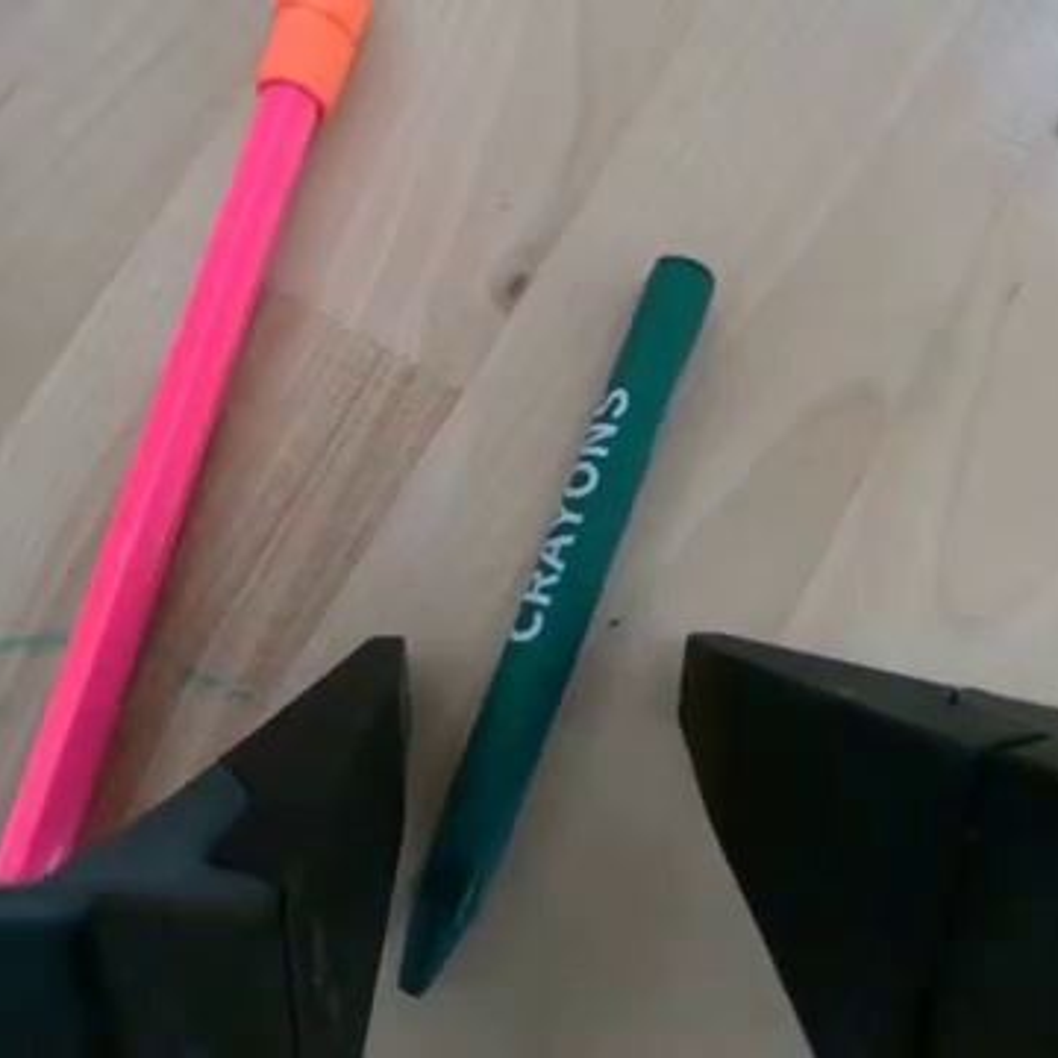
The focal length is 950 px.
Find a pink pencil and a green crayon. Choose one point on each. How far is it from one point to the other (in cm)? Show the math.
Pink pencil: at (163, 483), depth ≈ 10.3 cm
Green crayon: at (562, 601), depth ≈ 9.9 cm
Difference in the image plane ≈ 4.5 cm
Depth difference = 10.3 - 9.9 = 0.4 cm
Distance = √(difference in the image plane² + depth difference²) = √(4.5² + 0.4²) = 4.5 cm
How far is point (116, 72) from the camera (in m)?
0.119
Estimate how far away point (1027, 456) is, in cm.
10.5
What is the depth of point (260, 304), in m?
0.112
